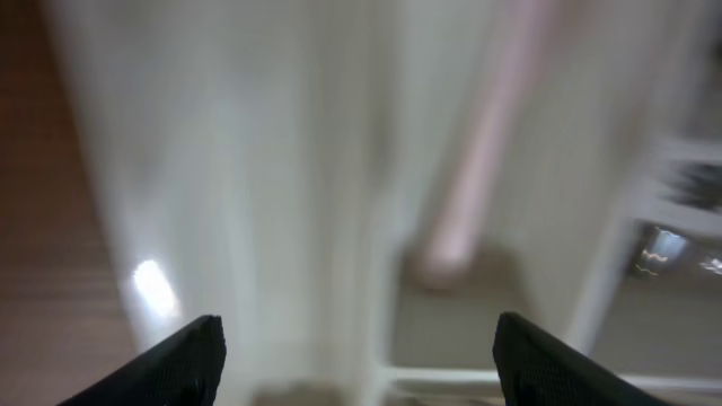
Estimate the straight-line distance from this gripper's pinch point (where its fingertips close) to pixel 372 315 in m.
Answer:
0.108

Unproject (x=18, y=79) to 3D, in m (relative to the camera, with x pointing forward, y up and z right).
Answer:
(0.152, 0.052, -0.144)

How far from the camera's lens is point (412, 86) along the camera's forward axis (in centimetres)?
15.1

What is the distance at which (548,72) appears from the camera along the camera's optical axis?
0.147 metres

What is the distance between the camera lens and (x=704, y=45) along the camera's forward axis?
0.142 metres

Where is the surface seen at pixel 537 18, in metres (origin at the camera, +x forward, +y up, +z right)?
(0.137, 0.070, 0.066)

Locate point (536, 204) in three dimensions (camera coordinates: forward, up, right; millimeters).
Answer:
(170, 0, 81)

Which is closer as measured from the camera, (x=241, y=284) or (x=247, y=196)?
(x=247, y=196)

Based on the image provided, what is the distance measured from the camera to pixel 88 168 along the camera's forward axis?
0.168 meters

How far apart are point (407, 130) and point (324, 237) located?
0.065 meters

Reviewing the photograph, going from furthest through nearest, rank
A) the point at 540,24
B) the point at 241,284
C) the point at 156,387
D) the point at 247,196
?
1. the point at 241,284
2. the point at 247,196
3. the point at 540,24
4. the point at 156,387

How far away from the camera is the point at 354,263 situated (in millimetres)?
186

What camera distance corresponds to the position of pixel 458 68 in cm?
14.8

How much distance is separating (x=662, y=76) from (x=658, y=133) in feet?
0.079

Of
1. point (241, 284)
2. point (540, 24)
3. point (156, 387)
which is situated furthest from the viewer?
point (241, 284)

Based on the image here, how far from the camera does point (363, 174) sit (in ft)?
0.547

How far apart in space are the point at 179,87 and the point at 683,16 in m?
0.201

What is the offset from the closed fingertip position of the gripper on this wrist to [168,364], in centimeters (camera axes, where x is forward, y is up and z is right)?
(-2.6, 0.3, -3.6)

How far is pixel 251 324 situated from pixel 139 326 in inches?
2.54

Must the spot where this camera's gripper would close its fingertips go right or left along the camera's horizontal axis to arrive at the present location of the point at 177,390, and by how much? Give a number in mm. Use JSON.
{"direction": "left", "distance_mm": 36}

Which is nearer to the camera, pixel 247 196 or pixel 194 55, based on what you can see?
pixel 194 55

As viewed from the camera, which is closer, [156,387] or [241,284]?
[156,387]

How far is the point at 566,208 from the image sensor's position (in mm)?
171

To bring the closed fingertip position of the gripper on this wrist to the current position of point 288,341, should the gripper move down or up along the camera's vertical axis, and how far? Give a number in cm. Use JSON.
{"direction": "down", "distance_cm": 4.5}

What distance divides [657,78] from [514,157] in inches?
2.44

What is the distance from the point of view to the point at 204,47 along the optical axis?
0.478ft
